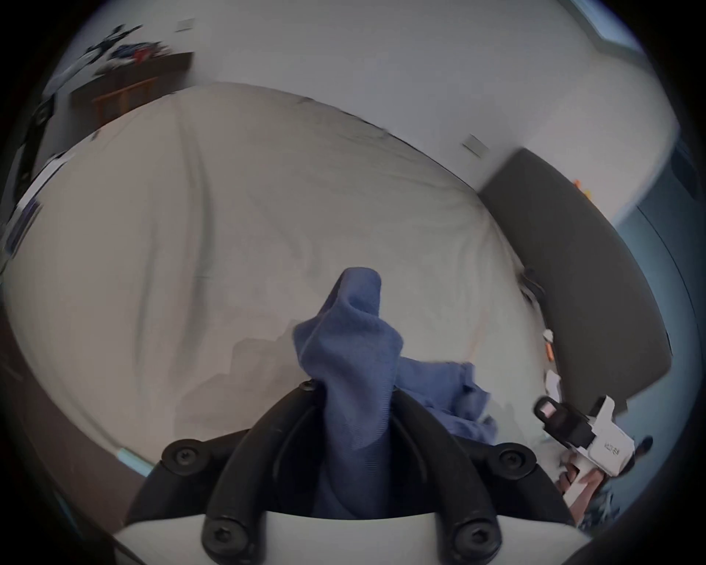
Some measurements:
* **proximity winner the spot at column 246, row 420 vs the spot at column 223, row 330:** spot at column 246, row 420
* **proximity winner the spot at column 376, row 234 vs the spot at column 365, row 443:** spot at column 365, row 443
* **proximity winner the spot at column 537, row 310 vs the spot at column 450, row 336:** spot at column 450, row 336
